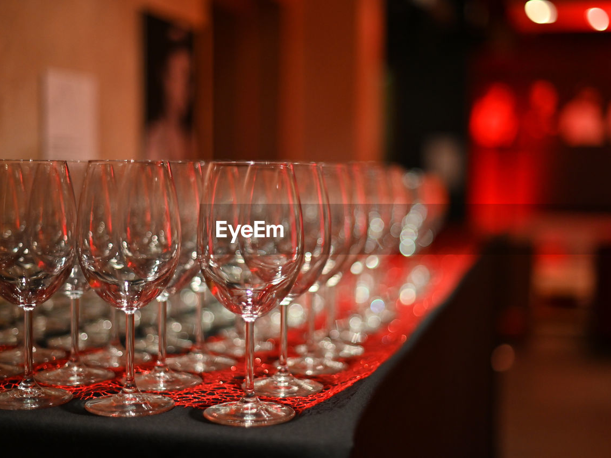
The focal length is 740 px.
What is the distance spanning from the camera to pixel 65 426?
72 cm

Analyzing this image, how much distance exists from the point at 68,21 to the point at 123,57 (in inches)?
16.4

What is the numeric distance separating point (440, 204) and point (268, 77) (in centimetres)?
310

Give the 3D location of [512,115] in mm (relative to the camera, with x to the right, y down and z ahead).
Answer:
(2070, -1139, 7398)

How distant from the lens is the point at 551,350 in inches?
221

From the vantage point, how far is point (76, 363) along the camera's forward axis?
93cm

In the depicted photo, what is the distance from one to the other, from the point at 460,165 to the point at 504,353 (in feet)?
7.05

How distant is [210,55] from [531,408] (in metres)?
2.69

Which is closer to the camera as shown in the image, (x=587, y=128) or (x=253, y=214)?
(x=253, y=214)

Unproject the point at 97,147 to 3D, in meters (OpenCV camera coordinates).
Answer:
(-0.72, -0.28, 2.54)

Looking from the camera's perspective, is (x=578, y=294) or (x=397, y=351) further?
(x=578, y=294)

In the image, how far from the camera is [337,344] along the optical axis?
1.14 metres

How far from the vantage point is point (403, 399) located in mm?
981

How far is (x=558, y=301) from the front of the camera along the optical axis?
237 inches

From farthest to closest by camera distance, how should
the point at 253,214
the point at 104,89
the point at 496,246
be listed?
the point at 496,246, the point at 104,89, the point at 253,214

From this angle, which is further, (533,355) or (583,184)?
(583,184)

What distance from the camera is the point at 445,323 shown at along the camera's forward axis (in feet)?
4.59

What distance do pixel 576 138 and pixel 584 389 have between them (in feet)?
10.8

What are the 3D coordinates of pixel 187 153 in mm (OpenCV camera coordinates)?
(-552, -353, 3447)

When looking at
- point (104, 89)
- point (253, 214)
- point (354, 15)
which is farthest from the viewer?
point (354, 15)

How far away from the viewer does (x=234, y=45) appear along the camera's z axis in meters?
5.22

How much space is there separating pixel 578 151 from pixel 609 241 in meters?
1.45

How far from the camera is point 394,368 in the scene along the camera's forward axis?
3.02ft
